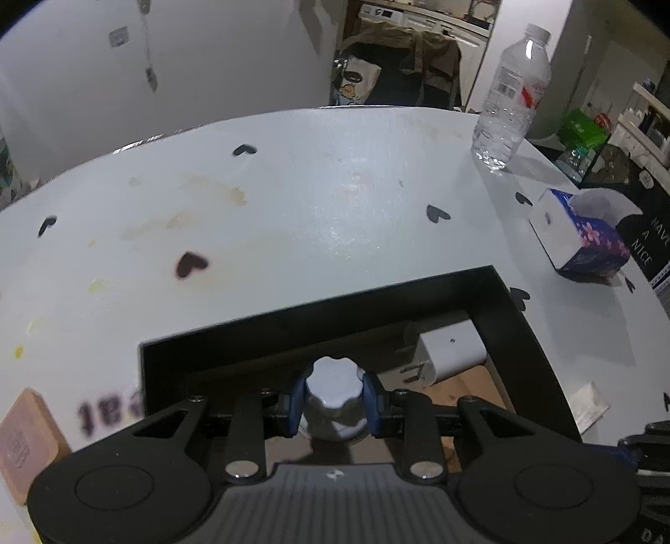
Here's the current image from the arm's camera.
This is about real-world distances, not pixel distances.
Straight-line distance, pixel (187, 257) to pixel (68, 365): 13.3 centimetres.
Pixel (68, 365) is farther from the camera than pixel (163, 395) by 3.8 centimetres.
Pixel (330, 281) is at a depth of 23.4 centimetres.
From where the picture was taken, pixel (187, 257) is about 23.2 centimetres away.
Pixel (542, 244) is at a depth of 29.5 centimetres.
